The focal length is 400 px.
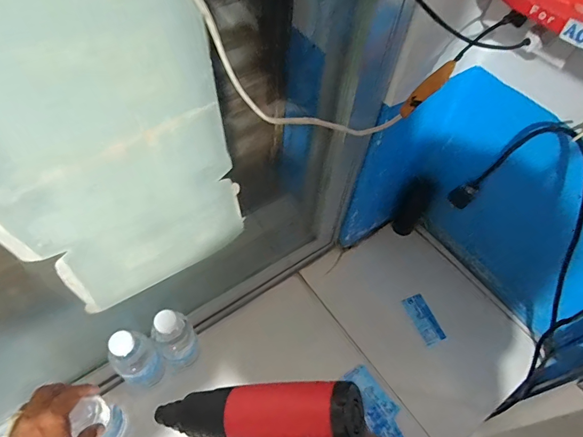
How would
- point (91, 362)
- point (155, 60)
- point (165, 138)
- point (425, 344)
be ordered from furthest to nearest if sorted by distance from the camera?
point (425, 344), point (91, 362), point (165, 138), point (155, 60)

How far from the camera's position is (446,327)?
790 millimetres

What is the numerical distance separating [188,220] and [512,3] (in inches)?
17.35

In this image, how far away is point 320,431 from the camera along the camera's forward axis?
41.9 cm

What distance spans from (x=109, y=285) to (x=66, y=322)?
4.66 inches

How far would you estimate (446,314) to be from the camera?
80.4cm

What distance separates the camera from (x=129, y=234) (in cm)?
46.3

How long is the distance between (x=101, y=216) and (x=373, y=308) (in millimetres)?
557

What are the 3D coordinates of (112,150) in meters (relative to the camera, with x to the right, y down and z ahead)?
(-0.160, -0.061, 0.361)

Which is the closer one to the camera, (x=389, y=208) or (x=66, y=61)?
(x=66, y=61)

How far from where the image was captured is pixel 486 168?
0.719 meters

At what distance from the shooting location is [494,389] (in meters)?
0.723

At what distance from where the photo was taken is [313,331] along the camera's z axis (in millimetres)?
757

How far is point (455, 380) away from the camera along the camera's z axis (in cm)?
73.0

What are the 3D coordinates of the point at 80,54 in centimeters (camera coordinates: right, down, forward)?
(-14.9, -11.6, 28.5)

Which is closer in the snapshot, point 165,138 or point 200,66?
point 200,66

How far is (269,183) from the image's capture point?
3.039ft

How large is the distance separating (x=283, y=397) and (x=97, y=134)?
1.086ft

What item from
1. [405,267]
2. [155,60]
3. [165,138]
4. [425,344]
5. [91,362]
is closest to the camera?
[155,60]

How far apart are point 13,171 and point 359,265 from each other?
65.6 centimetres

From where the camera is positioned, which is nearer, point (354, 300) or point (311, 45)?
point (311, 45)

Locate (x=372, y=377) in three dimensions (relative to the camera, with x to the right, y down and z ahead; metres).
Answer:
(0.143, 0.282, 0.716)

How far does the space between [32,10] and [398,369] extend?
72.6 cm
